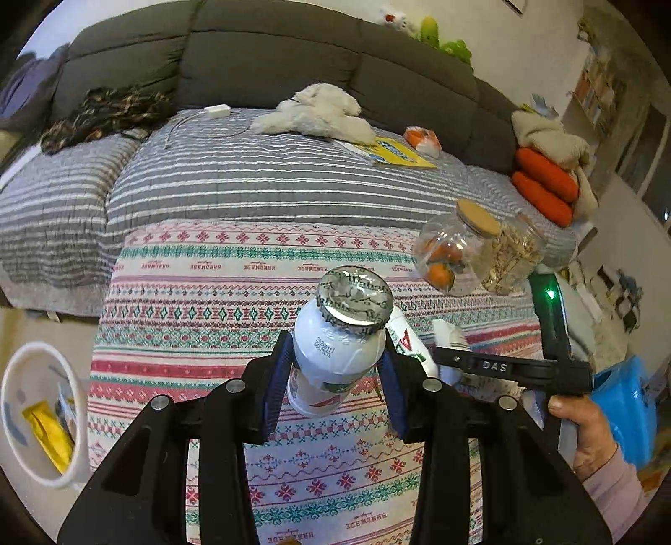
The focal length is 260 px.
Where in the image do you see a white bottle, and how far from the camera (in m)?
(336, 356), 0.096 m

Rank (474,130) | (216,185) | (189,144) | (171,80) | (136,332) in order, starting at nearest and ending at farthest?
(136,332) < (216,185) < (189,144) < (171,80) < (474,130)

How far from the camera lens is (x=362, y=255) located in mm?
391

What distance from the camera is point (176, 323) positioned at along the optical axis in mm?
241

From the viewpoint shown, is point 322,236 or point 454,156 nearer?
point 322,236

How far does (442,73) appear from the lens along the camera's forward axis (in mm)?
746

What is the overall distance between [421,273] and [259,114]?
60.3cm

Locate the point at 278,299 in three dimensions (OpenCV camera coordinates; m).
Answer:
(-0.069, 0.030, 0.303)

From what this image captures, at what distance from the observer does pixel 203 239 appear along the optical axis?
315 mm

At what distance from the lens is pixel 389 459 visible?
20.8 centimetres

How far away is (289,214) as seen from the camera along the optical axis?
1.307ft

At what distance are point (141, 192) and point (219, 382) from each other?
31.7 centimetres

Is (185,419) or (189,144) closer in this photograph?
(185,419)

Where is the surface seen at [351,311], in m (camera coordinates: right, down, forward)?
(0.005, 0.013, 0.090)

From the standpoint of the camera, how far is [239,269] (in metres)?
0.313

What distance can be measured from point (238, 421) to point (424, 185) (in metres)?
0.545

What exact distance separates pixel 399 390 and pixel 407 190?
46.0 cm

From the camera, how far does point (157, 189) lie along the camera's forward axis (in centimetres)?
31.9
